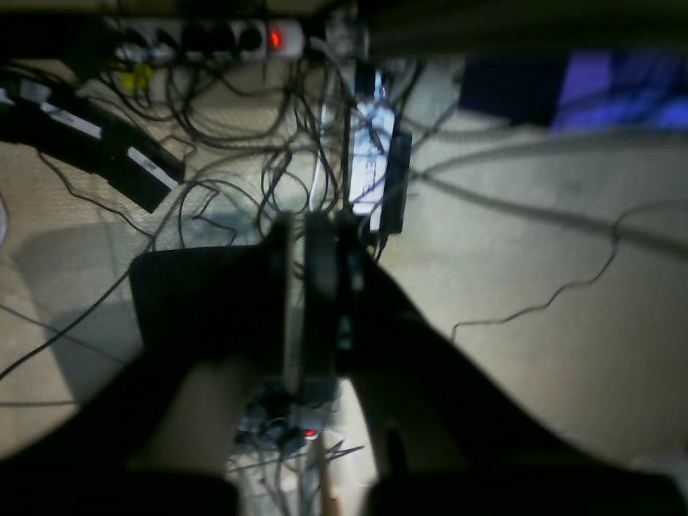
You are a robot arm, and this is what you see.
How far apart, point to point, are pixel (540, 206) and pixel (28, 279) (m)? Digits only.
1.182
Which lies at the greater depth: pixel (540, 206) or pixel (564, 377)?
pixel (564, 377)
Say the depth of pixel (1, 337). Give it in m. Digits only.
0.790
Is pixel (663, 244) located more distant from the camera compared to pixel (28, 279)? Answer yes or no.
Yes
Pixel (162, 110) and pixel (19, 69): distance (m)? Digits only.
0.218
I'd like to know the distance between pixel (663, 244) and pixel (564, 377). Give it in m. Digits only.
0.483
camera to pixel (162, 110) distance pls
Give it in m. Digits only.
0.692
